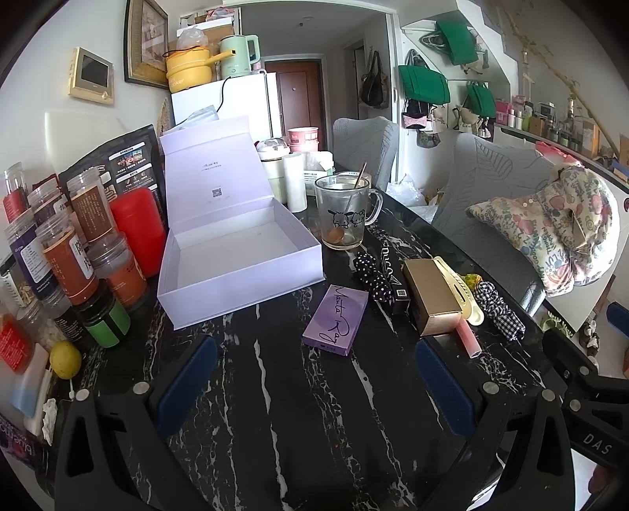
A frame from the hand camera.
Q: which of the bench located at <299, 413> and the purple box located at <336, 319> does the camera see from farther away
A: purple box
Q: which of pixel <350, 442> and pixel <375, 217> does the camera see from farther away
A: pixel <375, 217>
Q: which of pixel <148, 170> and pixel <450, 411> does the camera see from farther away
A: pixel <148, 170>
Q: which of pixel <196, 166> and pixel <391, 344> does the camera see from farther away
A: pixel <196, 166>
Q: Give the 3D distance separating pixel <375, 217> and pixel <207, 250>. Measure in cm.
A: 31.9
Q: Can you tell how far pixel <207, 250> is from the camera? Measure in cm.
A: 42.8
Q: I'm wondering how far pixel <196, 166> is from the purple box located at <336, 319>. Measure in cm.
A: 45.8
